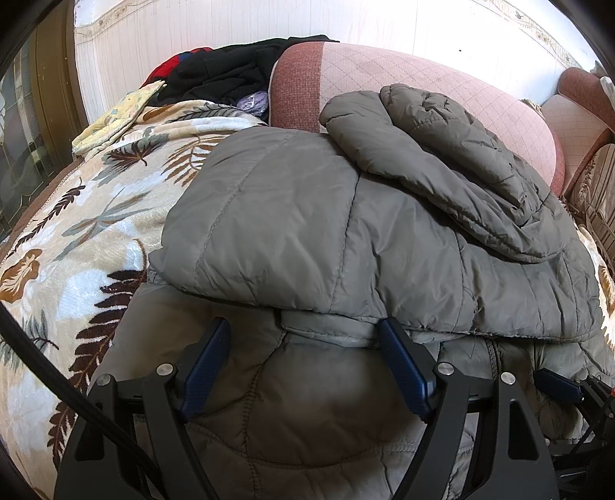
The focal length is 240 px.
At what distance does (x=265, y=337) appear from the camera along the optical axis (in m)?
0.115

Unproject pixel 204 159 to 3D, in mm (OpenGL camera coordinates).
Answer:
(-149, 144, -301)

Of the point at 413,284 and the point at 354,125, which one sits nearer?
the point at 413,284

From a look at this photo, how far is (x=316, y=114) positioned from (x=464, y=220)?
349 mm

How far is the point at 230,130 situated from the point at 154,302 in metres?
0.343

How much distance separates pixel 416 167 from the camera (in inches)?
4.83

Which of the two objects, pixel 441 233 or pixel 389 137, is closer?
pixel 441 233

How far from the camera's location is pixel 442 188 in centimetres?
11.7

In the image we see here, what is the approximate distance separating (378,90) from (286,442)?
0.463 metres

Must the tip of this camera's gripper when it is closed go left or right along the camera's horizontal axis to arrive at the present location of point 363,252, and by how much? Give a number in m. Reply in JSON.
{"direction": "right", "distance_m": 0.027}

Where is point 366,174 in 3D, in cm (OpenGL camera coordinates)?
(3.9, 5.4, -14.2)

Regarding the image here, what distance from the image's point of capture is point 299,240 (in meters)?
0.113

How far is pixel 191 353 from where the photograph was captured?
0.080m

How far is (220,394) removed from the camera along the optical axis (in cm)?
9.5

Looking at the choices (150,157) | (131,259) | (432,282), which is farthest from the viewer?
(150,157)

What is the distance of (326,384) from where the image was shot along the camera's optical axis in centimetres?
10.0

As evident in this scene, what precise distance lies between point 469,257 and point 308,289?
0.293 ft

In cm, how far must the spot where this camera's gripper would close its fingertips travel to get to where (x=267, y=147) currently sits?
12.9

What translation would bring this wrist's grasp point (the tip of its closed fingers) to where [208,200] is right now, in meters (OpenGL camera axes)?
(-0.061, 0.071, -0.006)

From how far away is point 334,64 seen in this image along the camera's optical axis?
0.323 metres

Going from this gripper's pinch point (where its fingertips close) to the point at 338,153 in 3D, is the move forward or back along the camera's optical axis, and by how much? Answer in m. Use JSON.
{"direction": "forward", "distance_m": 0.030}

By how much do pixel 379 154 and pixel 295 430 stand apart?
158 mm

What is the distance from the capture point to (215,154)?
174 mm

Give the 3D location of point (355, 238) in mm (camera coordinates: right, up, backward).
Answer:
(24, 9, -113)

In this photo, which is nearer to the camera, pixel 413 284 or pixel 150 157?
pixel 413 284

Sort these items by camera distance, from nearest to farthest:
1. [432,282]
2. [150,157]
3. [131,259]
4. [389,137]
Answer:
[432,282], [389,137], [131,259], [150,157]

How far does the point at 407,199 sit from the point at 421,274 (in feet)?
0.154
